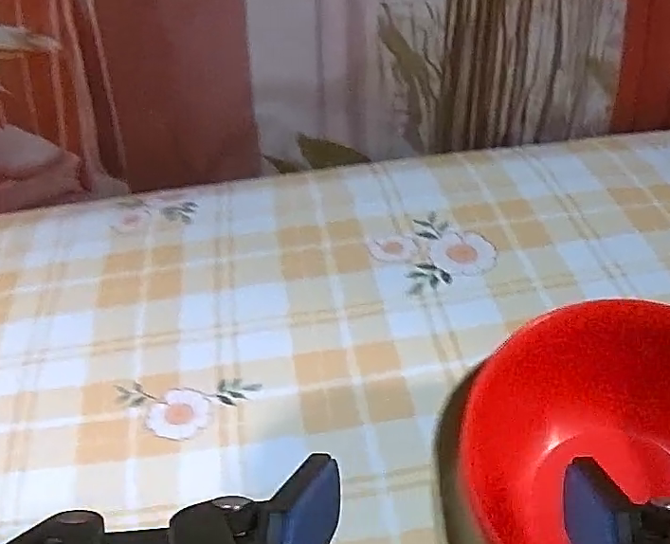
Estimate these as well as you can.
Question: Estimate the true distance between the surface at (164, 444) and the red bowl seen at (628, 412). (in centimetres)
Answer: 19.5

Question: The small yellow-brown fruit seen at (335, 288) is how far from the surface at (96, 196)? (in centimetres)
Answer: small yellow-brown fruit not visible

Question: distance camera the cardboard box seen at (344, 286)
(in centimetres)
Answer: not found

